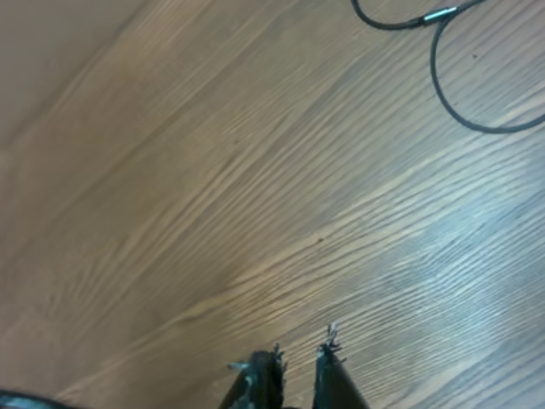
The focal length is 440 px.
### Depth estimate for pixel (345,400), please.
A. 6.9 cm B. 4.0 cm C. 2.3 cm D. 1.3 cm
A. 6.9 cm

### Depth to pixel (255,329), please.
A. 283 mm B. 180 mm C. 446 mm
C. 446 mm

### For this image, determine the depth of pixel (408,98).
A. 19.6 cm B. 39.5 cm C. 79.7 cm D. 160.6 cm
B. 39.5 cm

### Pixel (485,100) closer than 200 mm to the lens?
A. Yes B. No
B. No

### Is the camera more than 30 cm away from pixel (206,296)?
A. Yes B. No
A. Yes

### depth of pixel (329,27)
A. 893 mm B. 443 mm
B. 443 mm

